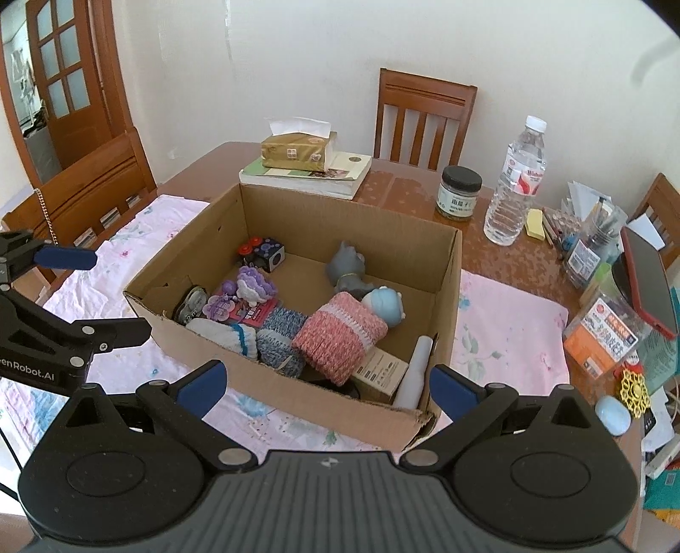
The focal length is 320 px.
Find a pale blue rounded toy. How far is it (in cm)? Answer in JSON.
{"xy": [383, 300], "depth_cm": 33.1}
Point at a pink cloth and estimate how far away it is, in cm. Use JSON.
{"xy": [508, 331], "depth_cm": 35.3}
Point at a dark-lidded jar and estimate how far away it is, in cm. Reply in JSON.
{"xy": [459, 187], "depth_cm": 46.5}
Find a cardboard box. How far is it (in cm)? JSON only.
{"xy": [414, 256], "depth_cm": 36.3}
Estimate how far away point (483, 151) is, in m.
1.099
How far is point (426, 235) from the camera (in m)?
0.338
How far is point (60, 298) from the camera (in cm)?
38.1
